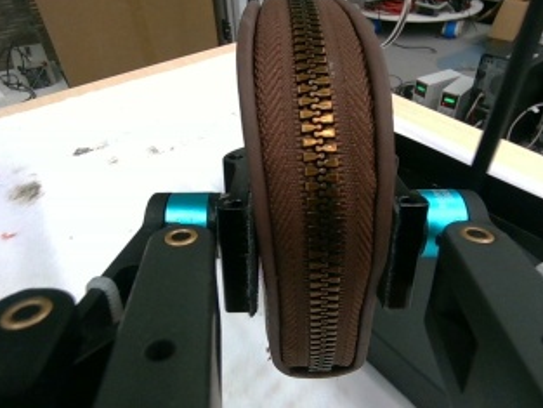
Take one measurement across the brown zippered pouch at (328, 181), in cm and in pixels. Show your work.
Actual span ~ 3.1 cm
Endpoints: (252, 190), (395, 174)
Span in the image = sqrt((395 - 252)**2 + (190 - 174)**2) = 144 px
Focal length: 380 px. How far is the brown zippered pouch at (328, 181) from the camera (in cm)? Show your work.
Depth = focal length * actual span / span in the image = 380 * 3.1 / 144 = 8.2 cm
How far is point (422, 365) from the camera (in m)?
0.19
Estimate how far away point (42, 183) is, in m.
0.33
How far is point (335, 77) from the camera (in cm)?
7.8
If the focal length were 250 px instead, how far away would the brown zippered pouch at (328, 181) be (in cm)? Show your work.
Depth = focal length * actual span / span in the image = 250 * 3.1 / 144 = 5.4 cm
